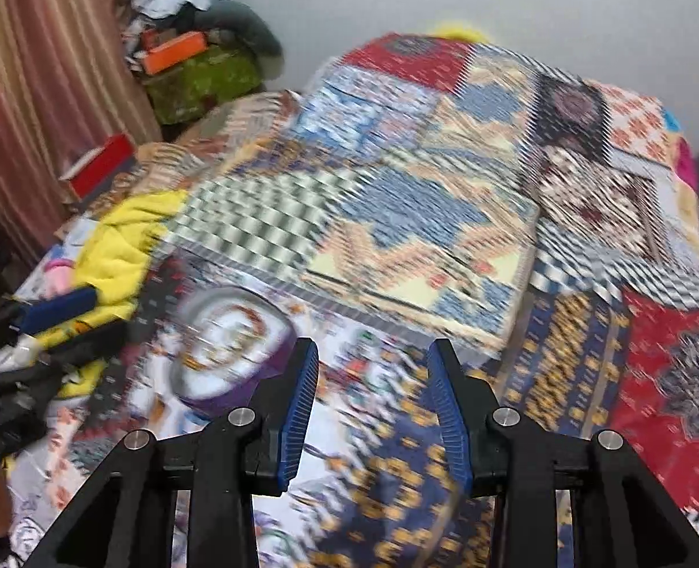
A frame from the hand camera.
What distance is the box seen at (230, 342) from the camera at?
245 mm.
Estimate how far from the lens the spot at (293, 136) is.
529 mm.
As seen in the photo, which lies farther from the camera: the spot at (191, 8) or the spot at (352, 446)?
The spot at (191, 8).
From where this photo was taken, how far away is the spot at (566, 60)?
944 mm.
